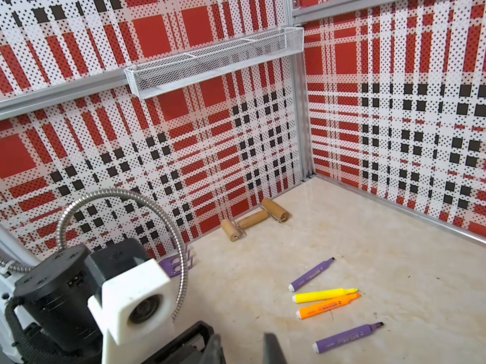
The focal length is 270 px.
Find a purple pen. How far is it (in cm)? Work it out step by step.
Position in the image: (359, 332)
Opposite edges: (313, 348), (383, 324)
Apparent size = sqrt((383 - 313)^2 + (348 - 324)^2) = 74 px
Real size: about 12.3 cm
Distance from the camera = focal length * real size / apparent size = 270 * 12.3 / 74 = 44.9 cm
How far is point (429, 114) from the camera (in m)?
0.581
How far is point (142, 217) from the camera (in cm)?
73.5
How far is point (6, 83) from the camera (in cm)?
50.8
